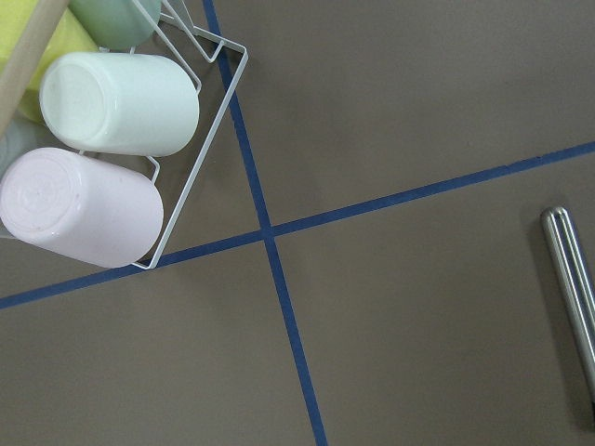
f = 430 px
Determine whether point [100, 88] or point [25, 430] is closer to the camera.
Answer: point [100, 88]
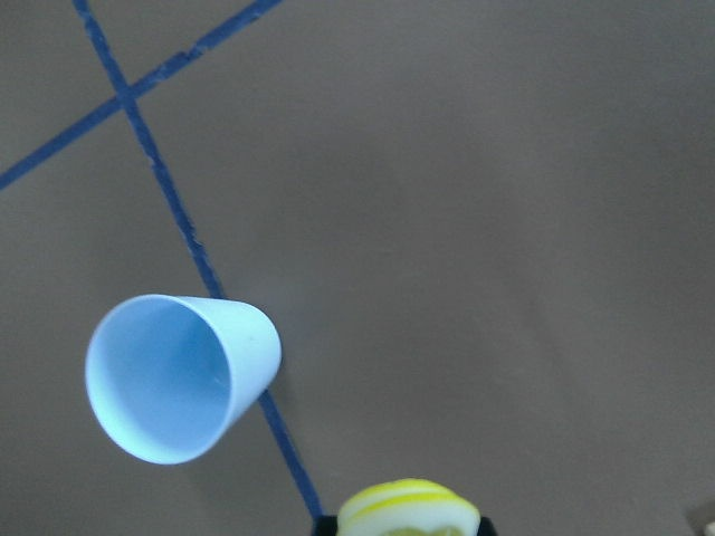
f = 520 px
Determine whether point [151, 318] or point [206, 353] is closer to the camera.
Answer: point [151, 318]
